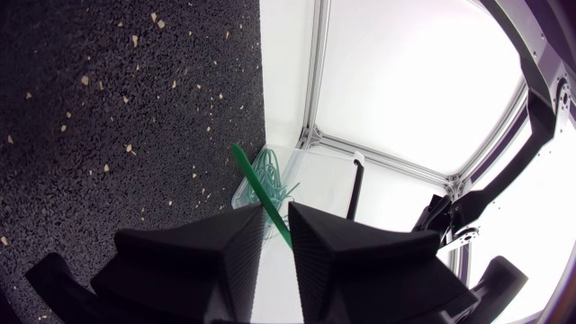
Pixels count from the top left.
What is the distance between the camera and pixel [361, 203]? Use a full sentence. Along the camera's viewing axis, pixel [361, 203] is 68.9 cm out.
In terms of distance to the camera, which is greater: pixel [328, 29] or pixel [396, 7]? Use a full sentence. Between pixel [328, 29] and pixel [396, 7], the object deeper in the scene is pixel [328, 29].
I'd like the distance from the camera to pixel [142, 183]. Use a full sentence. Pixel [142, 183] sits 13.0 cm from the camera.
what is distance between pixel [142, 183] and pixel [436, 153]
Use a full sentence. The segment joining pixel [142, 183] and pixel [436, 153] has a length of 91.1 cm.
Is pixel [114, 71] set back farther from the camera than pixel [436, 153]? No
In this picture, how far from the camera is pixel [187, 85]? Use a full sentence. The photo places pixel [187, 85] at a depth of 14.9 cm.
